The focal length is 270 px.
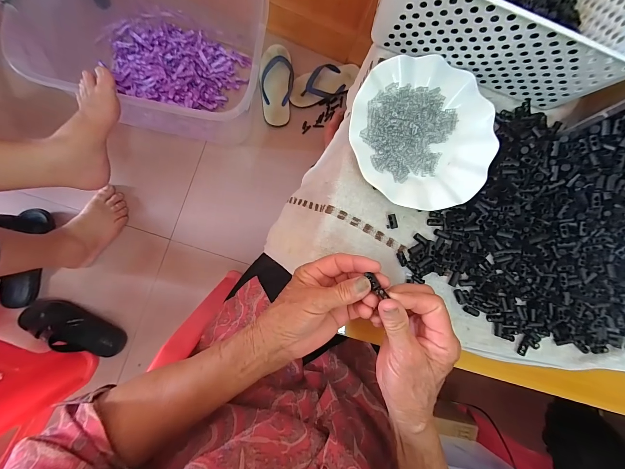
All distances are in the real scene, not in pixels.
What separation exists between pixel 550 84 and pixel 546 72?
0.023m

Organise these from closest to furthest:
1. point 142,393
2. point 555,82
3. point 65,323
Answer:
point 142,393 → point 555,82 → point 65,323

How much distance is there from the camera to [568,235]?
34.5 centimetres

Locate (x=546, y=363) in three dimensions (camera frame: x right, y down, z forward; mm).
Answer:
(312, 172, 362)

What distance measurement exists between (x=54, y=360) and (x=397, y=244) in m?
0.860

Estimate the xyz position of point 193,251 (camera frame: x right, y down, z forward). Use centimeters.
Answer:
(-35.1, 5.1, 79.9)

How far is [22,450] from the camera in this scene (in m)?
0.222

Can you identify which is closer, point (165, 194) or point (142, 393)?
point (142, 393)

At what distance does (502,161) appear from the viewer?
1.097 ft

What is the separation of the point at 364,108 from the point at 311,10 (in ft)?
1.937

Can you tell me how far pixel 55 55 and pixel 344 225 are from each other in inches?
36.94

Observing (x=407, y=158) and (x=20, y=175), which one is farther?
(x=20, y=175)

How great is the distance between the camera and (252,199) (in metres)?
0.839

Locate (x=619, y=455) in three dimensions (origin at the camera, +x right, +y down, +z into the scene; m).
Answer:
(0.563, 0.405, 0.499)

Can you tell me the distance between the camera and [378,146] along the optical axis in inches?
12.95

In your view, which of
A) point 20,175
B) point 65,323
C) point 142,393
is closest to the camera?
point 142,393

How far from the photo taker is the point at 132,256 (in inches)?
29.55

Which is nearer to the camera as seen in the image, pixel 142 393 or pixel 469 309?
pixel 142 393

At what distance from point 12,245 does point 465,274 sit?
0.919 metres

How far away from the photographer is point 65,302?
0.707m

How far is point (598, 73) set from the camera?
28.6 cm

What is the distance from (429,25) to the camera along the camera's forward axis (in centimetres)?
29.2

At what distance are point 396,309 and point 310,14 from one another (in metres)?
0.820
